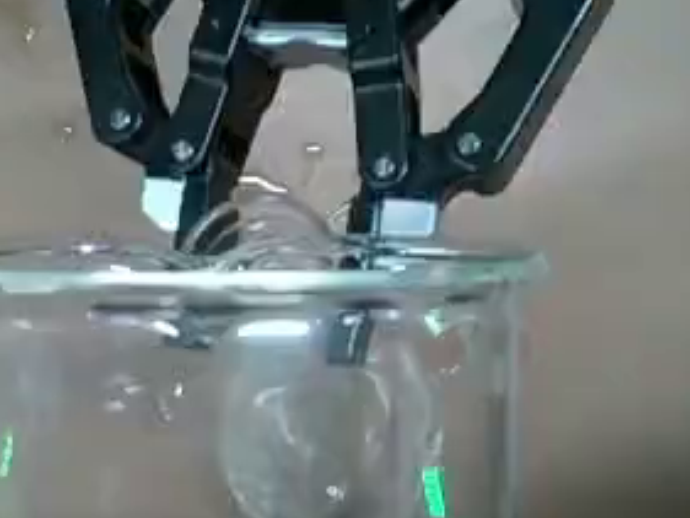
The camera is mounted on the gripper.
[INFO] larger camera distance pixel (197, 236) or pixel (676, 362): Pixel (676, 362).
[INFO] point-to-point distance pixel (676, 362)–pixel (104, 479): 26 centimetres.
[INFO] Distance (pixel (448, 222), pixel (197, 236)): 21 centimetres.
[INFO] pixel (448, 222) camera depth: 41 centimetres.
